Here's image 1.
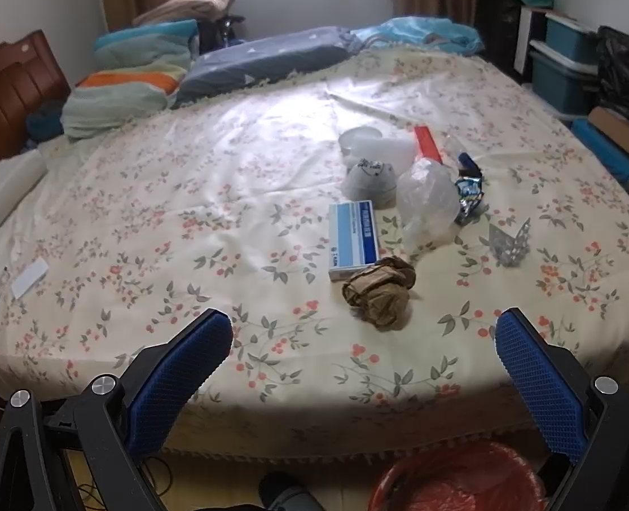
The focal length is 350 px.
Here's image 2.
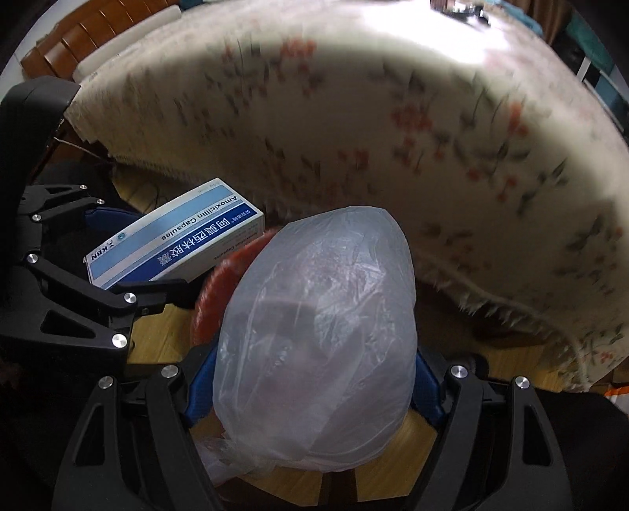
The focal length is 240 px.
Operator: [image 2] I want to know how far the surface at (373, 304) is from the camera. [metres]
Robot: 0.072 m.
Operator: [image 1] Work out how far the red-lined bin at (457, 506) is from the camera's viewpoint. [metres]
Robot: 0.604 m.
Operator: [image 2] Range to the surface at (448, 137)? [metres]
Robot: 0.120 m.
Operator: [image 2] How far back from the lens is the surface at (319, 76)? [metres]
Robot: 0.130 m.
